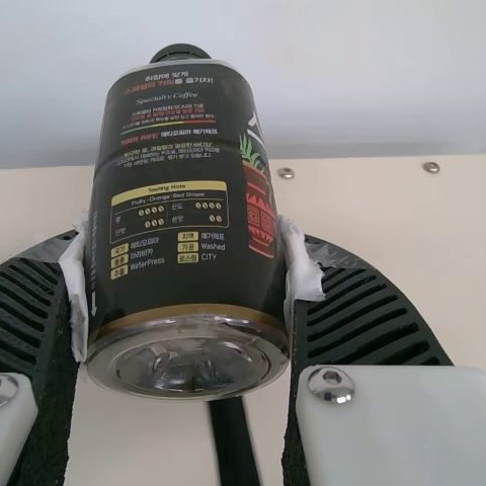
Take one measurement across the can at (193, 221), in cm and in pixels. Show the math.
Physical size ≈ 5.0 cm
Edge pixels: (89, 224), (274, 220)
Size in the image = √((274 - 89)² + (224 - 220)²) = 185 px
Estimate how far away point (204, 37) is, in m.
0.309
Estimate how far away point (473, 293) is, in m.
0.257
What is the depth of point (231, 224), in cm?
9.9
